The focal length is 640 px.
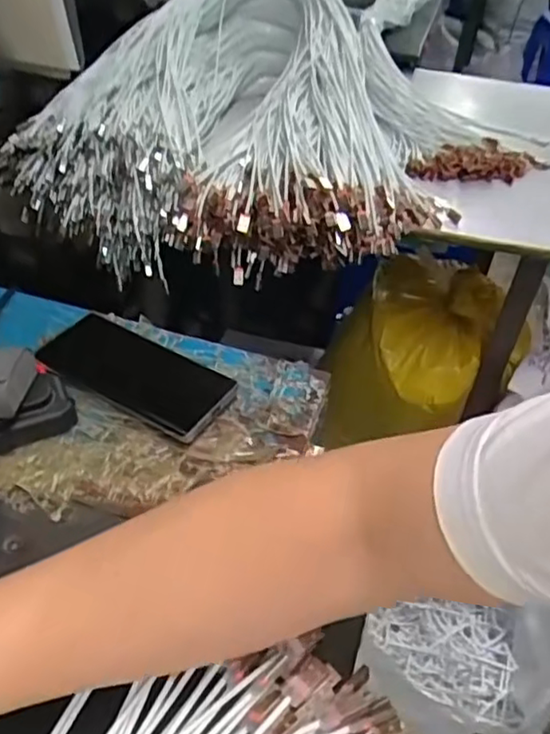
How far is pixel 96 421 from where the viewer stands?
1.619ft

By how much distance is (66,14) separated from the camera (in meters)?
0.432

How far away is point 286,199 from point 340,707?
536mm

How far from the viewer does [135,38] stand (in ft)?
2.854

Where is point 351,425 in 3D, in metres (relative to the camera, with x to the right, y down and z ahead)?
(0.131, 0.100, 1.087)

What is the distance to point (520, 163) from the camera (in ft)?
3.016

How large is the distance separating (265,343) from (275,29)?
79.7 centimetres

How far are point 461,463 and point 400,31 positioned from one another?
1.199 m

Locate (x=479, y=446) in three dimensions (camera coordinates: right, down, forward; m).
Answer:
(0.092, 0.036, 0.284)

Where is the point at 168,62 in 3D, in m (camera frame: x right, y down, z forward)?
(-0.148, -0.421, 0.886)

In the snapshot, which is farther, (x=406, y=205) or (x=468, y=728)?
(x=406, y=205)

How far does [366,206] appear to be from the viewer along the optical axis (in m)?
0.721

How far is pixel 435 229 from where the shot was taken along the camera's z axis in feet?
2.575

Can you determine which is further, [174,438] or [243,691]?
[174,438]

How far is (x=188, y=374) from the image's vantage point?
0.515 m

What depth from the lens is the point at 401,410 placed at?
1.044 meters

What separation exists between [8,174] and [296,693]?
2.460 feet

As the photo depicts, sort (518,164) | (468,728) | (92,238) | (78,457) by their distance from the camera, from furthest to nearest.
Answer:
(518,164), (92,238), (468,728), (78,457)

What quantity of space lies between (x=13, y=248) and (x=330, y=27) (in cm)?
111.0

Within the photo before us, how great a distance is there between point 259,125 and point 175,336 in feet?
1.213

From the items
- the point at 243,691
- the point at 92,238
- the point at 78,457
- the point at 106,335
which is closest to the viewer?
the point at 243,691

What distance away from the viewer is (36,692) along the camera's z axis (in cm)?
29.3
